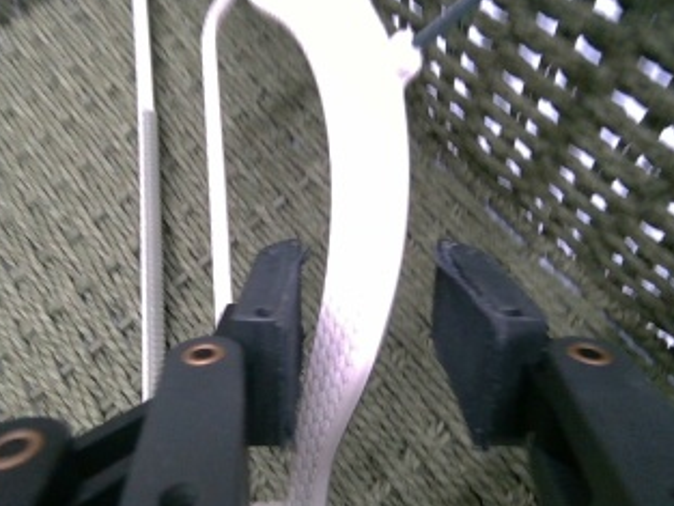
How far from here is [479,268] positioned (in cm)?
9.1

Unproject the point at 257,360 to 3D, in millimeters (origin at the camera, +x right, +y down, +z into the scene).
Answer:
(-13, 17, 74)

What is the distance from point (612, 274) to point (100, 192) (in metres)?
0.20

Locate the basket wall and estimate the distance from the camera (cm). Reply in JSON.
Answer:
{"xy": [621, 156], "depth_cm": 11.8}

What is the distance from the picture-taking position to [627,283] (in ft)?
0.50

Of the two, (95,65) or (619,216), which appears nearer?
(619,216)

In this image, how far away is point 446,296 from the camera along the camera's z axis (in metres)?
0.09

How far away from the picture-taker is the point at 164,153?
7.86 inches

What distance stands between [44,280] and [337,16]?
0.17 m

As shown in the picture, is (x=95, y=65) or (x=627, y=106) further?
(x=95, y=65)

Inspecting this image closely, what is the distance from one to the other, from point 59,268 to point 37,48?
0.12 metres

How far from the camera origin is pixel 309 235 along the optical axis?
7.17 inches

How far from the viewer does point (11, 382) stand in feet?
0.56

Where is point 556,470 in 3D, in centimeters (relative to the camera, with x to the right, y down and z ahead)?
(3.0, 3.0, 6.4)

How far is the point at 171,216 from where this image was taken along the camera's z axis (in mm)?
189

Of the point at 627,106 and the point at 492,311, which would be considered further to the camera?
the point at 627,106

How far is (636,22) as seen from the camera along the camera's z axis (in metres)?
0.09

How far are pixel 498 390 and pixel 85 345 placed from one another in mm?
156

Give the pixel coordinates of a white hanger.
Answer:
(360, 188)
